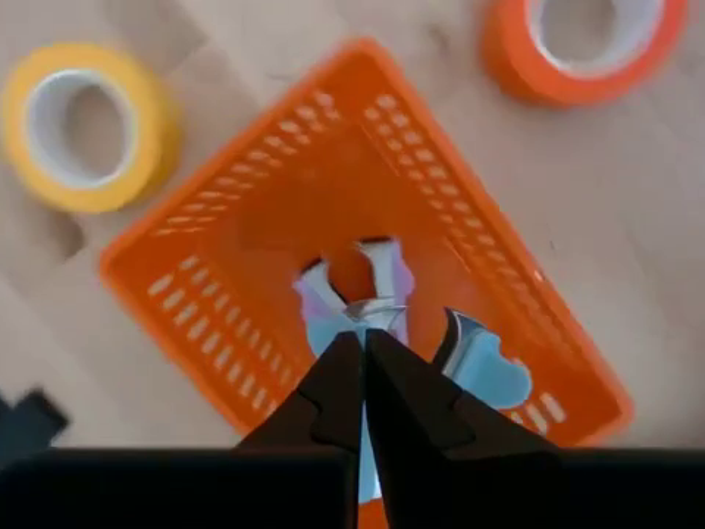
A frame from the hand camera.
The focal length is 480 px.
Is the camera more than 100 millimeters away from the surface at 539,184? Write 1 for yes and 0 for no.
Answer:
1
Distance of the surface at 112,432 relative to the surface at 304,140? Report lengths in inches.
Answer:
It comes to 6.9 inches.
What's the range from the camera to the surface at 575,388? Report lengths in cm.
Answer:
It's 17.6 centimeters away.
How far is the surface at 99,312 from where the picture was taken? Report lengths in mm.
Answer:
I'd say 217 millimeters.
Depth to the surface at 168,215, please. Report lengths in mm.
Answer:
Maybe 153 millimeters.
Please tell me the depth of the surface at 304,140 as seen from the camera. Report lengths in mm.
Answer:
Close to 187 millimeters.
